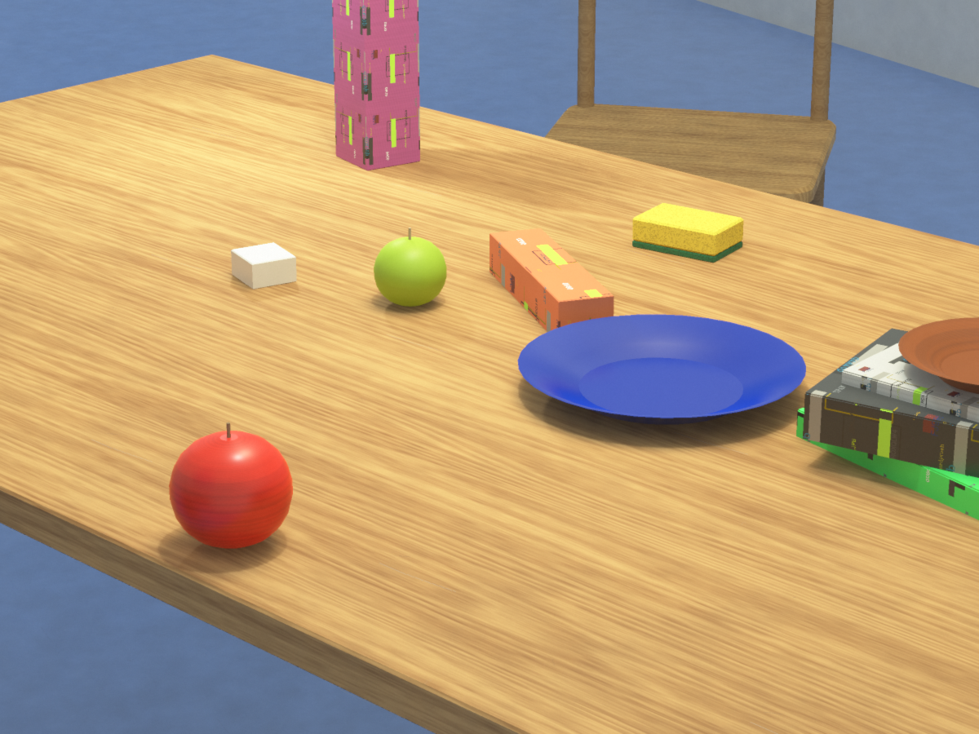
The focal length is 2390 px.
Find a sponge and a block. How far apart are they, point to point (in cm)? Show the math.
Sponge: at (688, 232), depth: about 213.3 cm
Block: at (263, 266), depth: about 206.0 cm
Offset across the image: about 37.4 cm
Depth offset = 213.3 - 206.0 = 7.3 cm
Distance = sqrt(offset across the image^2 + depth offset^2) = sqrt(37.4^2 + 7.3^2) = 38.1 cm
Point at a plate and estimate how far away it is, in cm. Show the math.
Position in the image: (662, 367)
Edge pixels: (519, 369), (805, 369)
Size in pixels = 805 - 519 = 286 px
Physical size: about 21.9 cm
Distance = focal length * physical size / size in pixels = 2390 * 21.9 / 286 = 183.0 cm
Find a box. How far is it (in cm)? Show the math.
Position in the image: (547, 279)
Edge pixels: (523, 305), (569, 255)
Size in pixels = sqrt((569 - 523)^2 + (305 - 255)^2) = 68 px
Physical size: about 5.9 cm
Distance = focal length * physical size / size in pixels = 2390 * 5.9 / 68 = 207.4 cm
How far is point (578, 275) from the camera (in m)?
1.98
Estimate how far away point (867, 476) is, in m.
1.69
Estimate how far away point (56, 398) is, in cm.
182.9
